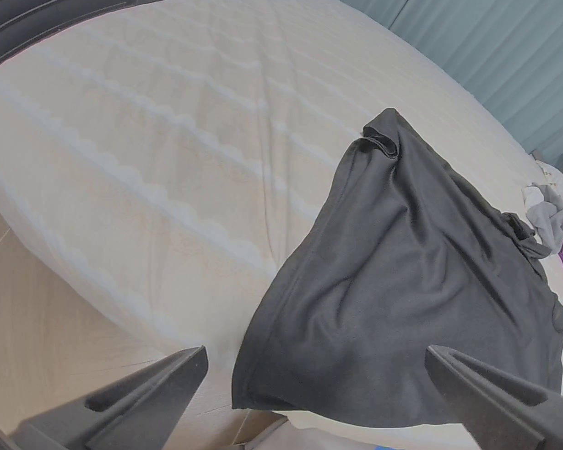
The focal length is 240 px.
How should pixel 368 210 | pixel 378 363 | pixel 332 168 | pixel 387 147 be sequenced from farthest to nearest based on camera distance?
1. pixel 387 147
2. pixel 332 168
3. pixel 368 210
4. pixel 378 363

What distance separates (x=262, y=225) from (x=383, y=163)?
0.543ft

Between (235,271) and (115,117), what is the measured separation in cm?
19.1

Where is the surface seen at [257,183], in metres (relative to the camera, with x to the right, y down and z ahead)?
(-0.022, -0.037, 0.211)

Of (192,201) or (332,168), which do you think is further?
(332,168)

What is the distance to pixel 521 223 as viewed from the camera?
1.027ft

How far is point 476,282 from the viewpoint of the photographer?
0.23 m

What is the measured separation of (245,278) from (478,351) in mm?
257

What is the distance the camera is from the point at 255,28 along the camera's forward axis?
0.38 m

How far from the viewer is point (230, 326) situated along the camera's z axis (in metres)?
0.15

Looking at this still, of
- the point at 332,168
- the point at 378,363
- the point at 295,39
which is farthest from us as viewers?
the point at 295,39

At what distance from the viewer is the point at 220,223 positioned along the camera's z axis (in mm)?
184

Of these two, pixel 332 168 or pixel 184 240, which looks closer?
pixel 184 240

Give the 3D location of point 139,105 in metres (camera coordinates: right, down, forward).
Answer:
(-0.147, -0.121, 0.213)

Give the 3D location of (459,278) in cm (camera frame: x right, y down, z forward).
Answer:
(20.6, 6.1, 22.4)

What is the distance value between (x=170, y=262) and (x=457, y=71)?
1762mm

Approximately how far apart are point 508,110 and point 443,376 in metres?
1.86

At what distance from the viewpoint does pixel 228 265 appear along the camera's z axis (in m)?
0.17

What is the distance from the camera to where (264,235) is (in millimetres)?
190

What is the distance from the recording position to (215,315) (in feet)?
0.51

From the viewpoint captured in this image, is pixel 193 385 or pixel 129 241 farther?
pixel 129 241

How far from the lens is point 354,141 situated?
0.862ft

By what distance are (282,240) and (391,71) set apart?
584 millimetres
